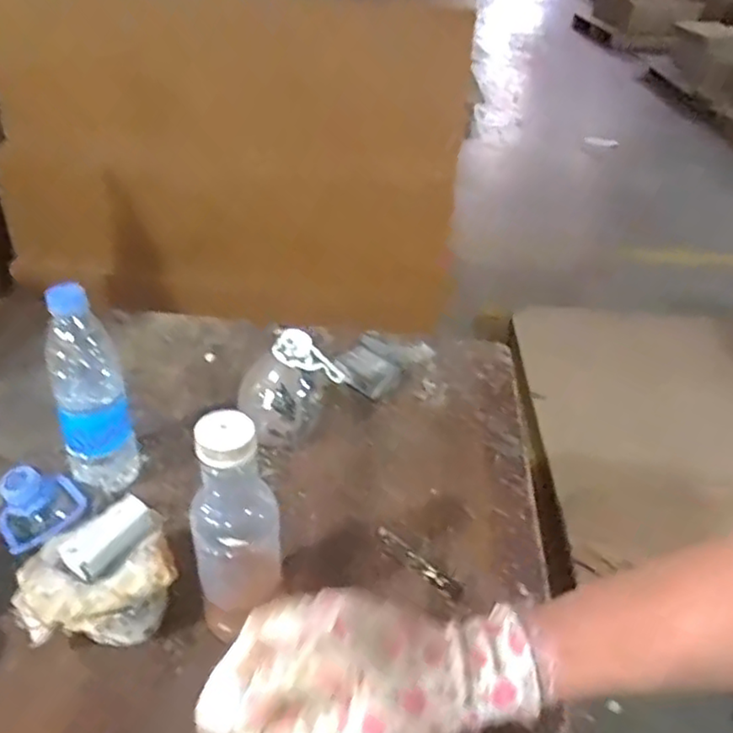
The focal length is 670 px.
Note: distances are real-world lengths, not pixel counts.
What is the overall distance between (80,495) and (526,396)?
56.43 inches

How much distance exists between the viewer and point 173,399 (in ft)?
2.641

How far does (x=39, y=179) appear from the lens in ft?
5.563

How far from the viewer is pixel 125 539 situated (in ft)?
1.717

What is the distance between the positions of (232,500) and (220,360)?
0.396 metres

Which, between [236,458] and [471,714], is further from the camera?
[236,458]

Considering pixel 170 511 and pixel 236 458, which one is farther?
pixel 170 511

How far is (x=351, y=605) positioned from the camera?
0.349 metres

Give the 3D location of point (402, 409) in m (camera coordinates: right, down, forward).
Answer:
(0.043, 0.052, 0.800)

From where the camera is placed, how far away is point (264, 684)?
1.075 ft

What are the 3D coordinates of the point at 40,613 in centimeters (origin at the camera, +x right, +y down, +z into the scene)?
(-24.7, 18.7, 51.0)

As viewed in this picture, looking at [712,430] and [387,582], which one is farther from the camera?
[712,430]

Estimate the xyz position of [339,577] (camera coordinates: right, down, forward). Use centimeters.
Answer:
(-2.5, 18.9, 60.3)

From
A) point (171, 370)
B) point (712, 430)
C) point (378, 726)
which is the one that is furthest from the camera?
point (712, 430)

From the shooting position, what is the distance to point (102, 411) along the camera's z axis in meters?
0.636

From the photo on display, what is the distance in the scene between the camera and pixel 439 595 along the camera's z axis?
595 millimetres

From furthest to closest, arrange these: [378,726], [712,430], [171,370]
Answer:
[712,430] > [171,370] > [378,726]

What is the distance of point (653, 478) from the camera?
1633 mm

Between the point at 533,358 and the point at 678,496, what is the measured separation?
1.637ft

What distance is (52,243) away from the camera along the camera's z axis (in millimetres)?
1795

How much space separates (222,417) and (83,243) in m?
1.565

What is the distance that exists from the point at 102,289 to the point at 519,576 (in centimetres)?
165.6

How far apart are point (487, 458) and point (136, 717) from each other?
41.4 cm
